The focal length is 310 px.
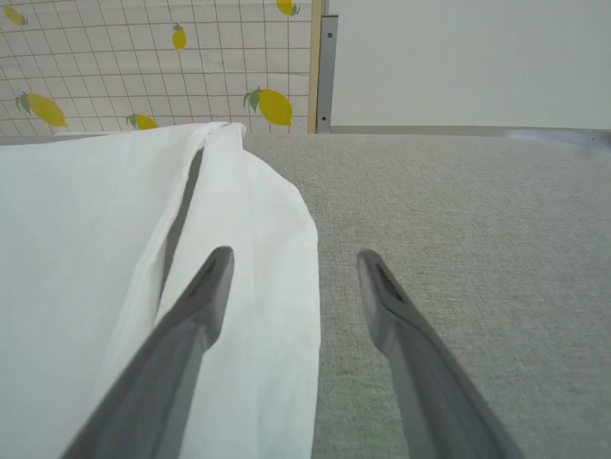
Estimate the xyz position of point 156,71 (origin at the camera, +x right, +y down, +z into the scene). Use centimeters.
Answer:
(-34.4, -36.6, 69.4)

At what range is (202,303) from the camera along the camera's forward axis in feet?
0.269

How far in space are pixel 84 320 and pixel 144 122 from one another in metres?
0.779

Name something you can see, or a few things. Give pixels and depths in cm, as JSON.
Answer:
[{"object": "white panel", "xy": [499, 64], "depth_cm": 87.2}, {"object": "lemon-print wall", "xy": [98, 64], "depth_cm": 67.6}]

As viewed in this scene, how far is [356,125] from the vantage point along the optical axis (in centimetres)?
98.7

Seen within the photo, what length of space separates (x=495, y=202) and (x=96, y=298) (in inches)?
9.31

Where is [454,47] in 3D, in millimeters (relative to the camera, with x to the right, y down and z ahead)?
(391, -479, 837)

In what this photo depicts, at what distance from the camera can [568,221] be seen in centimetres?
20.1

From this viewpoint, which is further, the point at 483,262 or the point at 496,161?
the point at 496,161

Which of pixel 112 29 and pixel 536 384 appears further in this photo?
pixel 112 29

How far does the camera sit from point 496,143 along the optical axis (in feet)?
0.950

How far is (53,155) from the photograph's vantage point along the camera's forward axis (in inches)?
7.80

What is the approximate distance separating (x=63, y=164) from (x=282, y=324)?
0.616 ft

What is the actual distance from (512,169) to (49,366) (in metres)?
0.311

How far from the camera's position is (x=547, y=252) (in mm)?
175

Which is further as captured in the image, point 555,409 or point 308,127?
point 308,127

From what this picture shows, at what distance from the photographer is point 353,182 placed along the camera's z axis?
21.7 cm

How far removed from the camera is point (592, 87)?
3.007 ft
